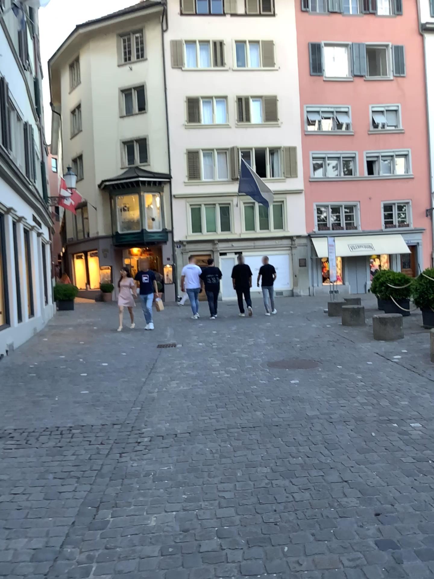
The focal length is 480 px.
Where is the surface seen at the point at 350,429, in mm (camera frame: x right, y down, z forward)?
(1034, 1127, 3711)

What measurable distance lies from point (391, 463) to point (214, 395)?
216 cm

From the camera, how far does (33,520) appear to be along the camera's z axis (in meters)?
2.62

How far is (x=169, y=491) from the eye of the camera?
287 centimetres

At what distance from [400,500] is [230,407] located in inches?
82.3

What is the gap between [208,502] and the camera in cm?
269

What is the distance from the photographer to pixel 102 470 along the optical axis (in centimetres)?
324

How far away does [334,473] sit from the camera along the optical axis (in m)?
2.96

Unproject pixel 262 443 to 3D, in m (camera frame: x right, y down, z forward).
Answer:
(0.34, 1.18, 3.54)

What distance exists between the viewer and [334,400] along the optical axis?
4.48 metres

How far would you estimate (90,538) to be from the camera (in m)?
2.42

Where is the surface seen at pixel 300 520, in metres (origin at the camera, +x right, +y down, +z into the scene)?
(0.43, 1.20, 2.44)

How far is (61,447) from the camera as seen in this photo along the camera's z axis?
3.70 meters

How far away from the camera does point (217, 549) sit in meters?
2.24
